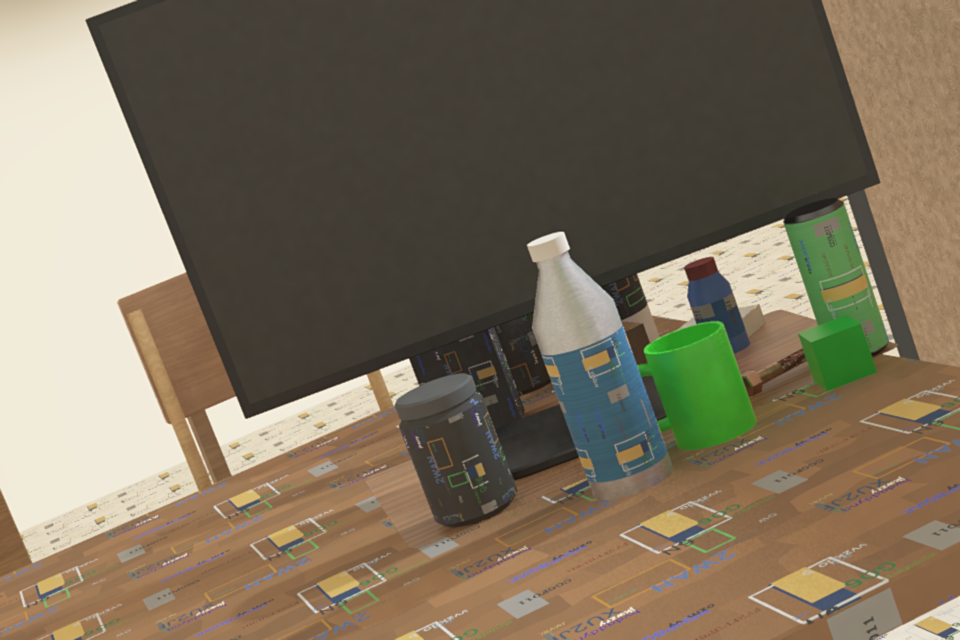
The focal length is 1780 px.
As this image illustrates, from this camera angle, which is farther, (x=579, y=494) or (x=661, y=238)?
(x=661, y=238)

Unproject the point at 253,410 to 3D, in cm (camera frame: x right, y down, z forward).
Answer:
(-20.2, 8.1, 158.6)

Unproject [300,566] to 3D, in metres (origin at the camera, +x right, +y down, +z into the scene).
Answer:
(-0.153, 0.210, 1.515)

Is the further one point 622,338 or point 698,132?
point 698,132

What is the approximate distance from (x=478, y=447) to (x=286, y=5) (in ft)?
1.37

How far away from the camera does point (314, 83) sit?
154.1cm

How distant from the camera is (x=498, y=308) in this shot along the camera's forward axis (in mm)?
1584

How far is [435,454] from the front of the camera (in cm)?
143.9

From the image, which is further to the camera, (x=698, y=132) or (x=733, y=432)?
(x=698, y=132)

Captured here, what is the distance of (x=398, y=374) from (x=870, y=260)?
2.61m

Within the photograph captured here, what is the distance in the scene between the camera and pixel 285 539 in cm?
161.6

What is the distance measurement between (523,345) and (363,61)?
0.40m

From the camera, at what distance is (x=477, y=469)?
1.44 meters

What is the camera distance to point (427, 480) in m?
1.45

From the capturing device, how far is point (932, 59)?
1924 mm

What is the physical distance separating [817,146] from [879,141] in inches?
21.56

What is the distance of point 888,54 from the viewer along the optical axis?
200.2 centimetres
